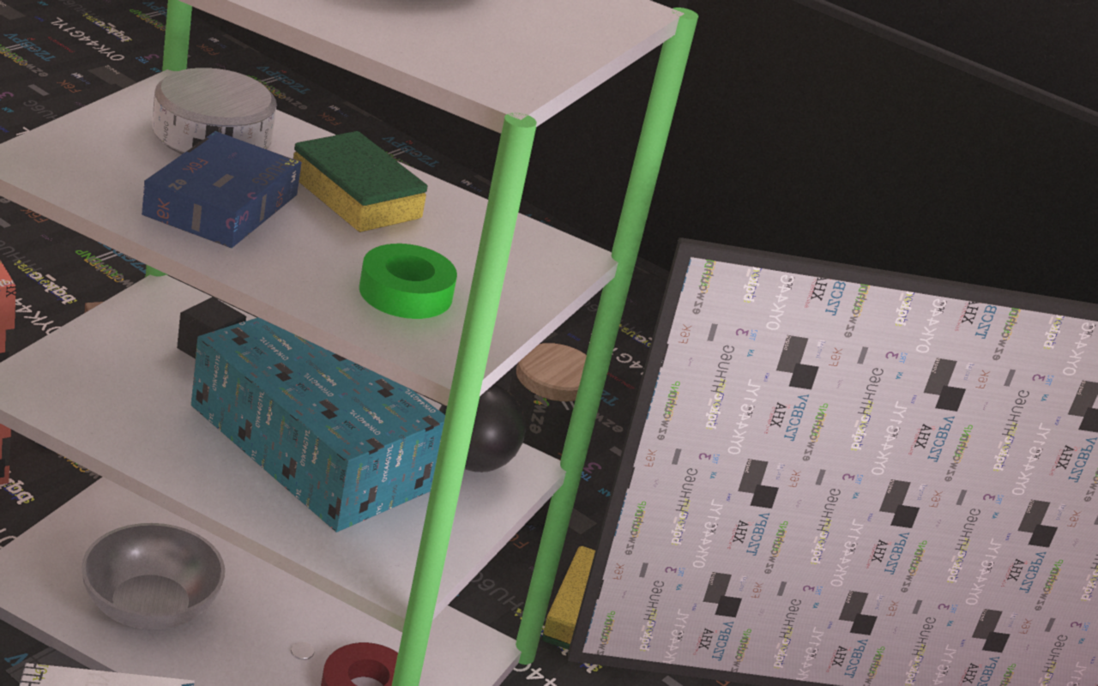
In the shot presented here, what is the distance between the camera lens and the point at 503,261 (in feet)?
3.251

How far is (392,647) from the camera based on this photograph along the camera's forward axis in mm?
1391

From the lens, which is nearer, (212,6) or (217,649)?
(212,6)

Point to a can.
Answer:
(212,108)

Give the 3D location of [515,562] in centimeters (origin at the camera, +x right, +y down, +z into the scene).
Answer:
(-2.9, 19.0, 152.7)

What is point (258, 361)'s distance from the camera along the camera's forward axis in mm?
1251

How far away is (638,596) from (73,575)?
1.485 feet

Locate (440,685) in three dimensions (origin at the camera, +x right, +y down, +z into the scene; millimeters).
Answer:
(-84, 266, 1366)

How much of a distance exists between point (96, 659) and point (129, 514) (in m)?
0.174

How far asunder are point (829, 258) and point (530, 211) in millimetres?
508

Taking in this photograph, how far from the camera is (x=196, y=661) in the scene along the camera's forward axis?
133.7cm

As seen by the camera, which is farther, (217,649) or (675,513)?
(217,649)

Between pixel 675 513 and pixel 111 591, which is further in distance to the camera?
pixel 111 591

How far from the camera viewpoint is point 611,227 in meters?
2.021

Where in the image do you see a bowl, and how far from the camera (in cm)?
(153, 574), 140.2 cm

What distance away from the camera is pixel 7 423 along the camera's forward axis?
4.109ft

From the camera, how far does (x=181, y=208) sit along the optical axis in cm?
113.6

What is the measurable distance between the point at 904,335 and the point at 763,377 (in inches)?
3.83

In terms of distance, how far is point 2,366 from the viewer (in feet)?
4.239
